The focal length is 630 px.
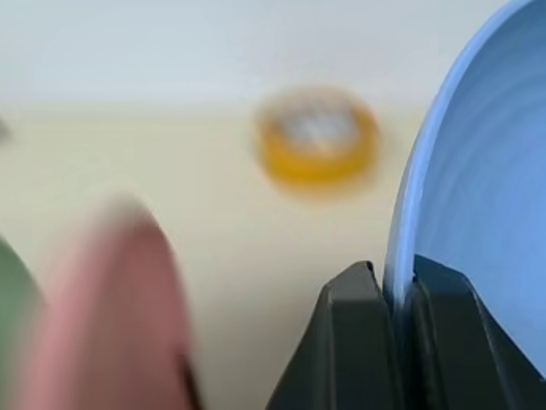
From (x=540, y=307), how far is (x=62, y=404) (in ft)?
0.39

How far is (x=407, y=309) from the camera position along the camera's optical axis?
8.1 centimetres

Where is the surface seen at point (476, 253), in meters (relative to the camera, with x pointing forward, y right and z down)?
(0.126, 0.042, 0.010)

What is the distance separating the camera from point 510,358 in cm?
6.9

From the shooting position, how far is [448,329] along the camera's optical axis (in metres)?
0.07

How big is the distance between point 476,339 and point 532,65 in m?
0.09

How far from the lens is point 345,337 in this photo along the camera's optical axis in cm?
7.4

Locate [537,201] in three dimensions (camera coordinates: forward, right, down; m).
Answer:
(0.140, 0.061, -0.001)

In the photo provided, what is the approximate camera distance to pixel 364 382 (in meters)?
0.07

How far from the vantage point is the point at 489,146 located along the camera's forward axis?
0.435ft

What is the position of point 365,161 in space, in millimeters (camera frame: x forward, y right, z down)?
(560, 84, -39)

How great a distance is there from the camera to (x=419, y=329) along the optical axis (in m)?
0.07

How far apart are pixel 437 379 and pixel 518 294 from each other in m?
0.07

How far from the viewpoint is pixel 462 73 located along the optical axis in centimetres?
11.8

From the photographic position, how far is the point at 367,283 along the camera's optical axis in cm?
8.3

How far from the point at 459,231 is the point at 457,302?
51mm

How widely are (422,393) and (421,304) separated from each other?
0.01 m

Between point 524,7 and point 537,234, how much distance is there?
0.164 ft
